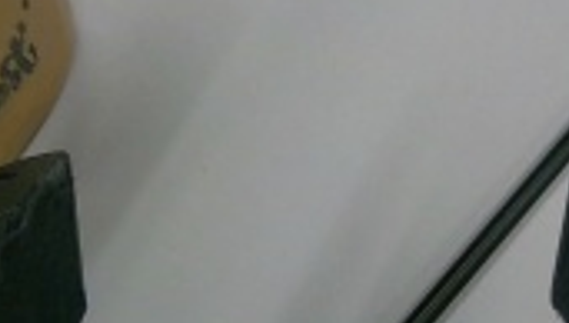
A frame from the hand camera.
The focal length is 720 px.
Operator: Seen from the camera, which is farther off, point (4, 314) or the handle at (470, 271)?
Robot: the handle at (470, 271)
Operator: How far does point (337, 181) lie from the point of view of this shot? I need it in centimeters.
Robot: 18.9 centimeters
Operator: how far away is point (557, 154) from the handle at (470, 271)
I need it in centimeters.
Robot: 3.9 centimeters
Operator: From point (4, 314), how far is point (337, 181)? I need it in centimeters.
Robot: 12.0 centimeters
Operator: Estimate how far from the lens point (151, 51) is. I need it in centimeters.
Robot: 20.4 centimeters
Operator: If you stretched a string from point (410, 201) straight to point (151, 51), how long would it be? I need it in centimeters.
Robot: 8.2 centimeters
